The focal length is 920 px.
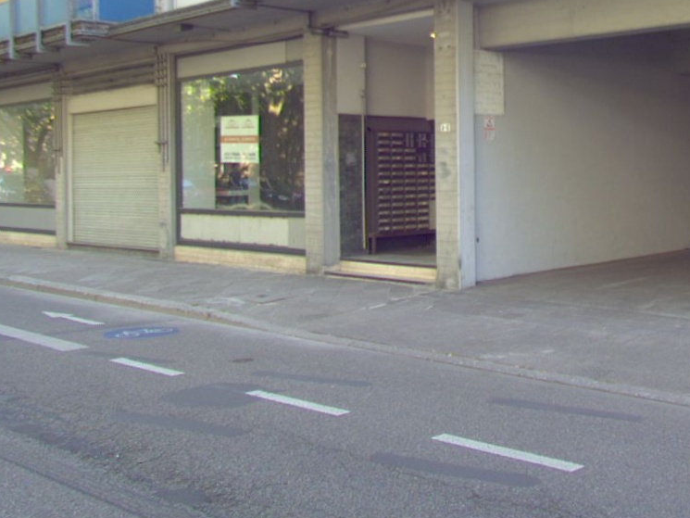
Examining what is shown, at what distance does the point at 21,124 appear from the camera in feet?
73.4

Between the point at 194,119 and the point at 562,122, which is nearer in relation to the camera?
the point at 562,122

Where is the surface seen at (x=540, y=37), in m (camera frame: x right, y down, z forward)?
(2.27, -2.49, 10.34)

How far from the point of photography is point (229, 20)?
43.3 ft

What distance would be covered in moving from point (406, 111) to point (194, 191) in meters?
4.14

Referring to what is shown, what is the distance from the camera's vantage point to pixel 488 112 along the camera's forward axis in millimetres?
11195

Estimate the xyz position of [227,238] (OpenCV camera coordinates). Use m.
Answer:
(-1.78, -0.33, 14.79)

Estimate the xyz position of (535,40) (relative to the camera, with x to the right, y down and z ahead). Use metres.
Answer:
(2.21, -2.46, 10.36)

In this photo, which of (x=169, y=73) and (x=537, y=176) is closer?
(x=537, y=176)

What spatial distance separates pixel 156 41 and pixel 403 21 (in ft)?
16.9

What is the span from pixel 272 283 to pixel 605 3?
225 inches

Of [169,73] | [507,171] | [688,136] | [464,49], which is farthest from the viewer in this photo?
[169,73]

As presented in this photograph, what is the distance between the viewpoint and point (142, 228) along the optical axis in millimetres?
16833

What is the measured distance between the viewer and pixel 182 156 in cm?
1589

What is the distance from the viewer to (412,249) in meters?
14.1

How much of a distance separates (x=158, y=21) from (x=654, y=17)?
7.65 m

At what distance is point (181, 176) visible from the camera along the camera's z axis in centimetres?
1582

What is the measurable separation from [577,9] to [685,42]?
4.76 m

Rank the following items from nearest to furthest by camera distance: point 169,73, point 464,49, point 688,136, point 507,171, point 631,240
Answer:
point 464,49 < point 507,171 < point 631,240 < point 688,136 < point 169,73

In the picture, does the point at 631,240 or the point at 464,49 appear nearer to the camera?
the point at 464,49

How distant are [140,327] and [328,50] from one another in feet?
15.0

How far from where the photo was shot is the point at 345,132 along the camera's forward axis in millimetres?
12829

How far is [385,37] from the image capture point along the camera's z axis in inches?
515
